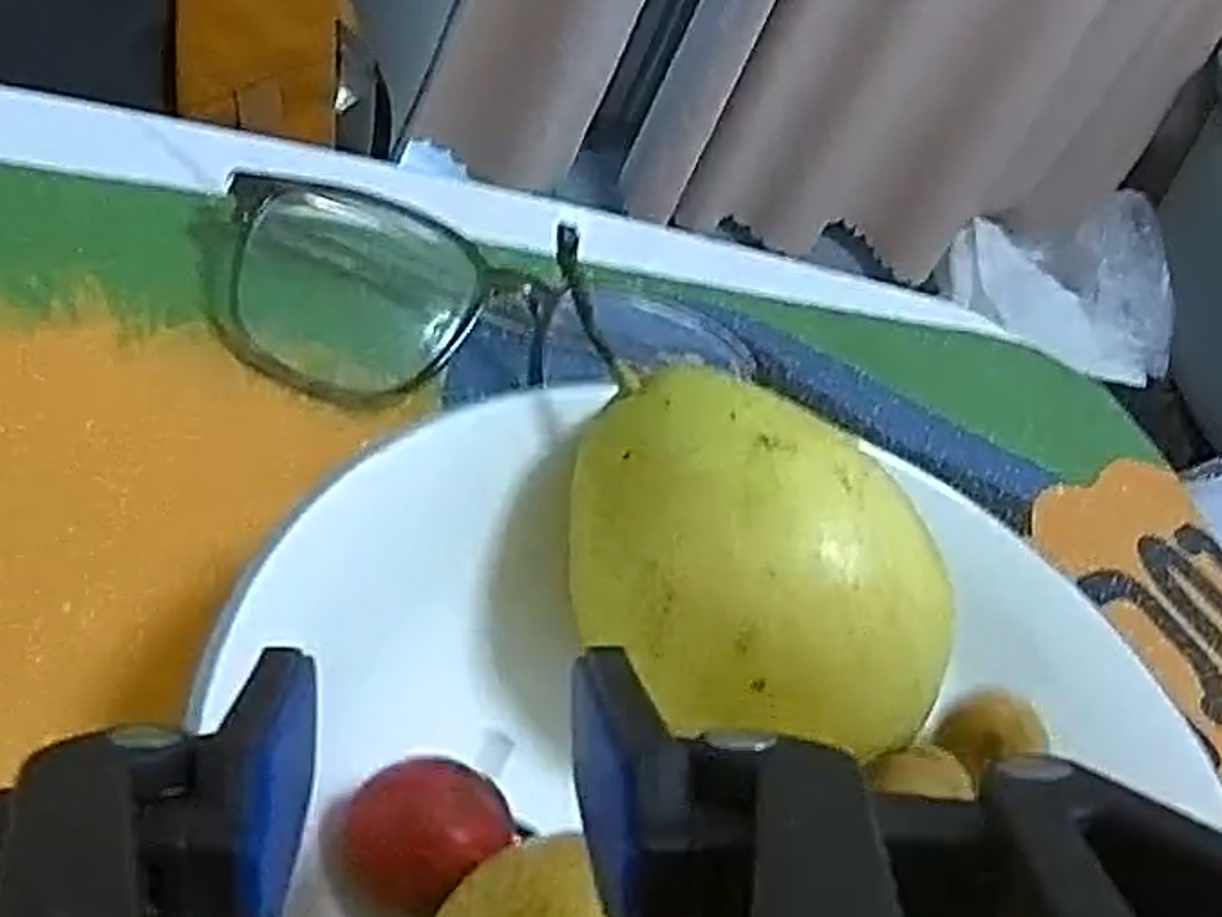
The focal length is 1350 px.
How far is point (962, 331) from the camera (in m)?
0.41
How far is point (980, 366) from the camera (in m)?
0.40
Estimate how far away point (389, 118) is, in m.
0.62
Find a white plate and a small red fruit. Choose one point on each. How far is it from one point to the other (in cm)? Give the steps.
White plate: at (418, 577), depth ≈ 22.9 cm
Small red fruit: at (427, 823), depth ≈ 19.5 cm
Offset across the image ≈ 3.3 cm
Depth offset = 22.9 − 19.5 = 3.4 cm
Straight-line distance = √(offset across the image² + depth offset²) = √(3.3² + 3.4²) = 4.7 cm
